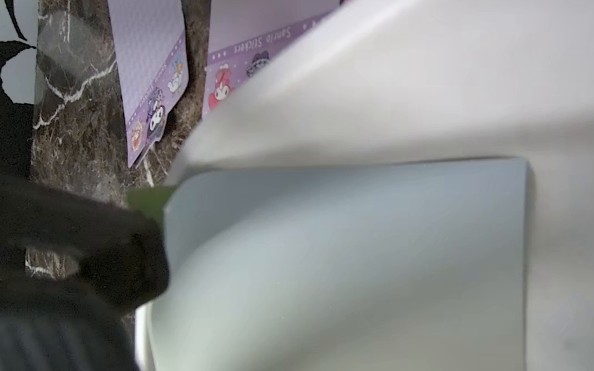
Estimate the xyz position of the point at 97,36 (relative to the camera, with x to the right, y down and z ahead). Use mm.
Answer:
(-162, -111, 364)

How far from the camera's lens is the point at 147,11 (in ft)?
0.936

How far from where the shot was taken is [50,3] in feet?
1.588

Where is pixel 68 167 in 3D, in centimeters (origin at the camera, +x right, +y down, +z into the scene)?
(-21.8, -1.1, 40.9)

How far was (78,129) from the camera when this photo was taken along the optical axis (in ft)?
1.286

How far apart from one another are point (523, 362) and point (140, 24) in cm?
30.0

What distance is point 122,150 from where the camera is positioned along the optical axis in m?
0.309

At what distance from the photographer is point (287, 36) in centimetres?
17.4

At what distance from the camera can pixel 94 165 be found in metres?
0.353

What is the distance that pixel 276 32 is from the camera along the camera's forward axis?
0.179 meters

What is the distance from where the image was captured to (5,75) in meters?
0.562

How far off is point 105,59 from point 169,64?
12.1 cm

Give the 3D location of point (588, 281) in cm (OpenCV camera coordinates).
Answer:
(6.8, 2.1, 7.7)

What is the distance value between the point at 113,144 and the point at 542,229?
1.027 feet

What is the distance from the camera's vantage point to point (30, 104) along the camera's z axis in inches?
22.82
